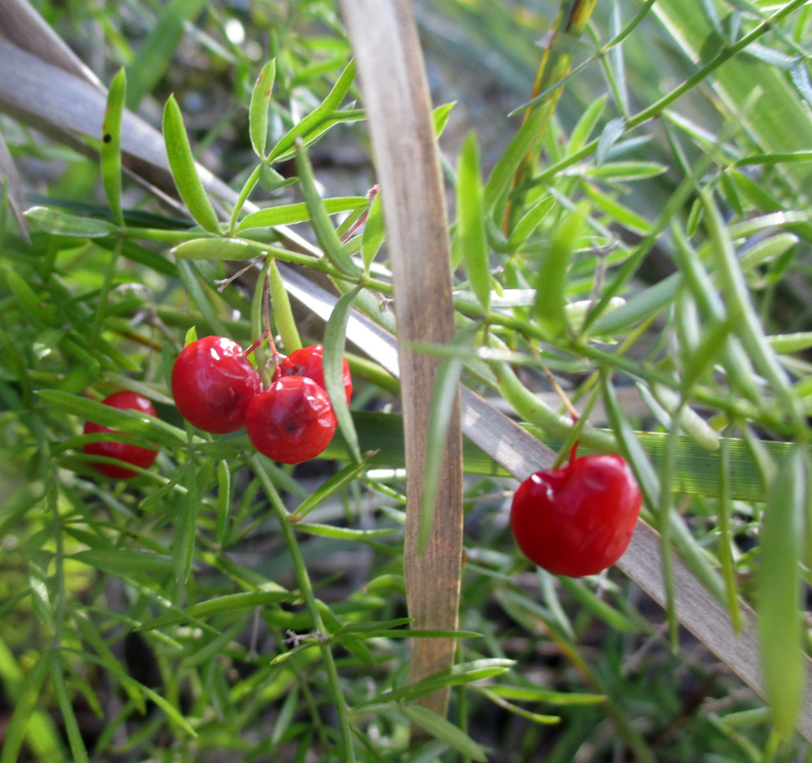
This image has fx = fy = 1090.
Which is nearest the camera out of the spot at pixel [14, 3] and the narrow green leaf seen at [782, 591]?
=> the narrow green leaf seen at [782, 591]
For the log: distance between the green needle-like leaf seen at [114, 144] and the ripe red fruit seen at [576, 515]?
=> 4.7 centimeters
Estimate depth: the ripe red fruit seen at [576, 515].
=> 7.2 centimeters
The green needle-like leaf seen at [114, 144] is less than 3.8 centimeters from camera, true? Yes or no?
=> no
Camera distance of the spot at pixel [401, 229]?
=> 6.8 centimeters
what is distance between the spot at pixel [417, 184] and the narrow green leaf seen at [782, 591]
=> 3.2 centimeters
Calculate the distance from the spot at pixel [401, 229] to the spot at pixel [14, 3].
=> 6.2 centimeters
